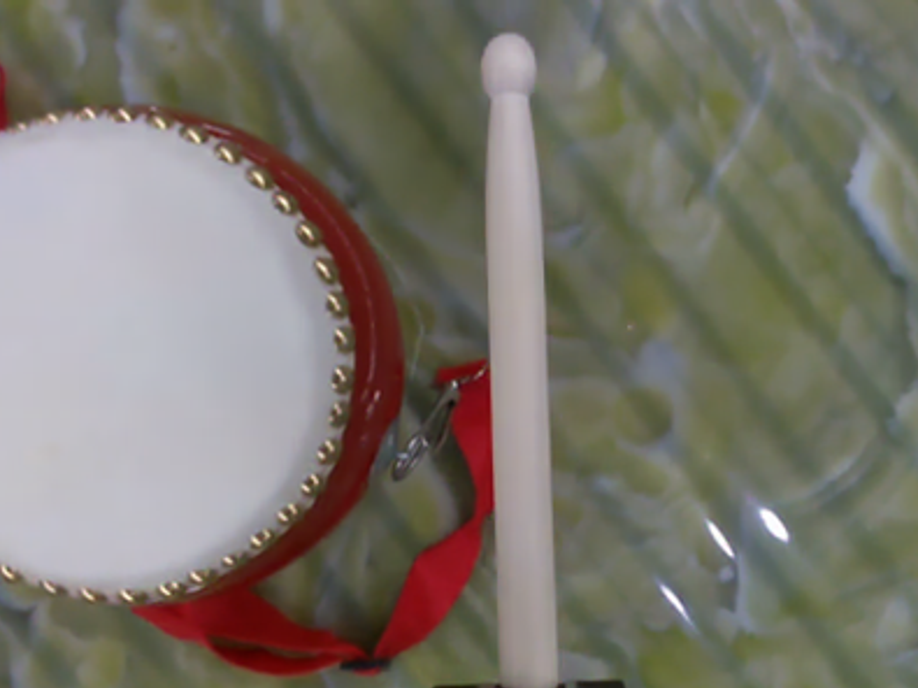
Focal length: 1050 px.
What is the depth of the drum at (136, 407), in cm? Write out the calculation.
Actual span ≈ 16.4 cm
Edge pixels: (110, 110), (154, 601)
Span in the image = √((154 − 110)² + (601 − 110)²) = 493 px
Depth = focal length × actual span / span in the image = 1050 × 16.4 / 493 = 34.9 cm
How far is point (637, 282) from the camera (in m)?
0.457
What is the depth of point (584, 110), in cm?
45.2
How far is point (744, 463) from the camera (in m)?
0.463
